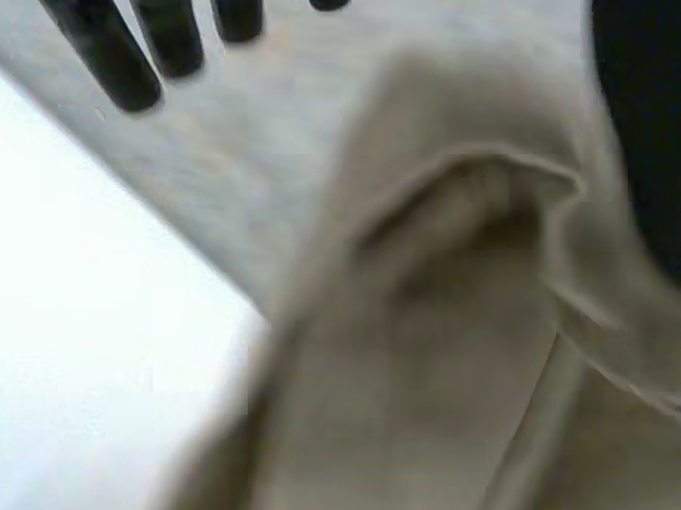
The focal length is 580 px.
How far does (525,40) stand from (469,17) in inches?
2.04

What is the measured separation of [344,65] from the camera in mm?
489

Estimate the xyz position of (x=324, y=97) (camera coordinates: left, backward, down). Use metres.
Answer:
(0.014, -0.495, -0.136)

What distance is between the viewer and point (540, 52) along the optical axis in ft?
1.58

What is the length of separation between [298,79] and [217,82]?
7.0 cm

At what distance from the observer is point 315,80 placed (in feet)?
1.61

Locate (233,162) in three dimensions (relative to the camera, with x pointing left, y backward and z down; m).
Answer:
(0.095, -0.514, -0.082)

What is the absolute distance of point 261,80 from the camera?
19.45 inches

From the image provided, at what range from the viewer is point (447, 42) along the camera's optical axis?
48.2 centimetres

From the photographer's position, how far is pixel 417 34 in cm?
48.2

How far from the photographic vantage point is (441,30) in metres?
0.48

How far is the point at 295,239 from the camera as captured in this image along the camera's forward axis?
21.21 inches

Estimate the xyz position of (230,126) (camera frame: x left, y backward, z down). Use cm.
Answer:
(9.6, -50.4, -11.2)

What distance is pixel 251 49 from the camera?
0.49m
